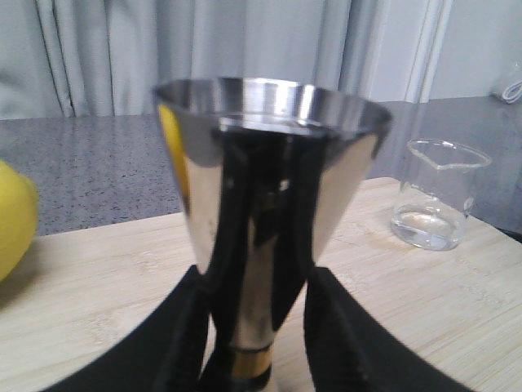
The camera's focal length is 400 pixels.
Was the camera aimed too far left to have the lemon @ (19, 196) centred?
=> no
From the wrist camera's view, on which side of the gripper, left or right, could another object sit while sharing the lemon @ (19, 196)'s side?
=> left
